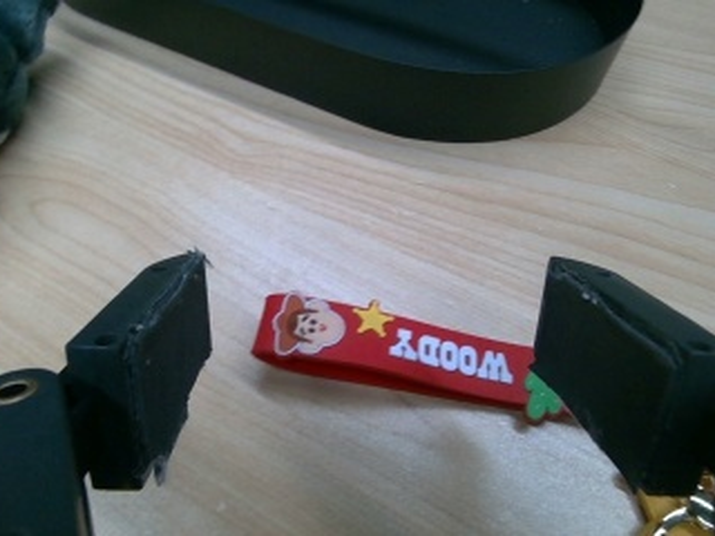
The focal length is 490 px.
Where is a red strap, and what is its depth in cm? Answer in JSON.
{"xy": [327, 340], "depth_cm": 12.0}
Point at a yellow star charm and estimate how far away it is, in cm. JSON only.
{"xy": [374, 318], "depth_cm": 12.5}
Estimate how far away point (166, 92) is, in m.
0.20
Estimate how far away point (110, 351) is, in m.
0.06
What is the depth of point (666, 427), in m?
0.07
